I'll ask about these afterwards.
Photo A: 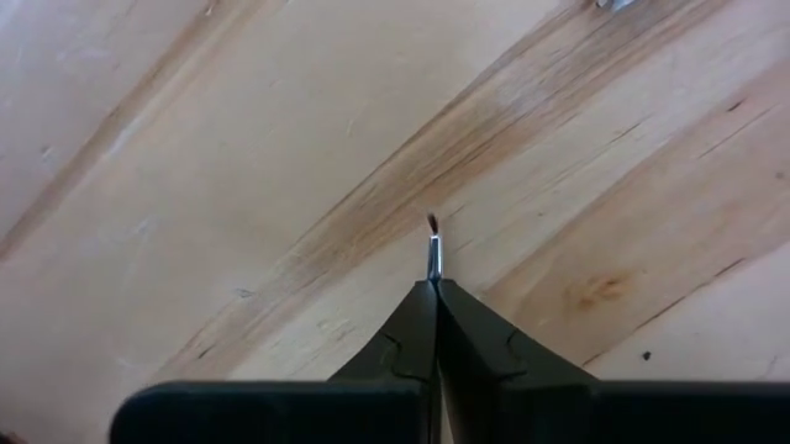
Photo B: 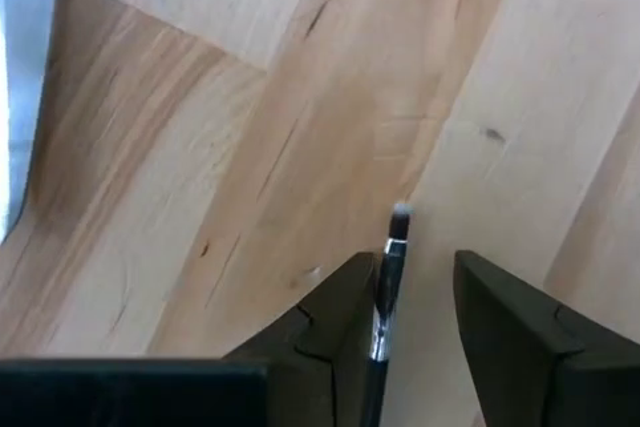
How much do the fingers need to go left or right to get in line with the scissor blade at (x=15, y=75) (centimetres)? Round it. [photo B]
8 centimeters to the left, approximately.

